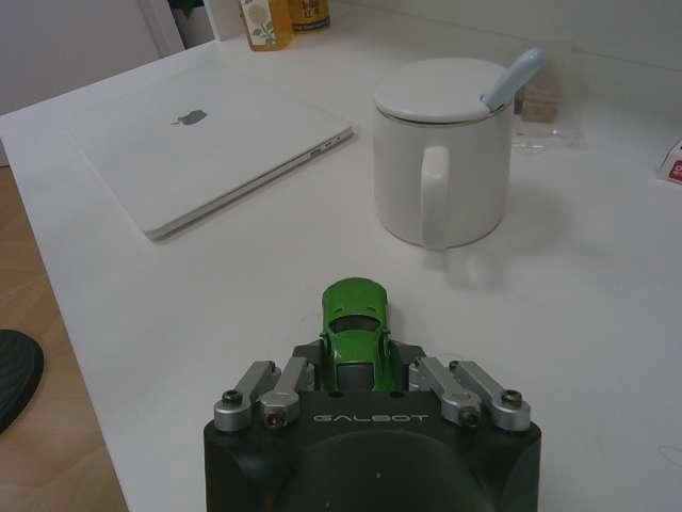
Input: How far is the tiny green toy car from where the picture was taken (centimeters)?
Output: It's about 20.7 cm away.
Input: Width across the white cup, please. In centimeters, please.
Output: It's about 8.2 cm across.
Input: Tell me how long the white cup is, end to end. In centimeters, please.
Output: Roughly 12.3 cm at its longest.
Input: Give an estimate of the distance between the white cup at (441, 146) and the tiny green toy car at (356, 331). In centimeters, please.
Output: Somewhere around 11.0 cm.
Input: So how far away from us is the white cup in this picture (centimeters)?
Output: 22.8 cm.
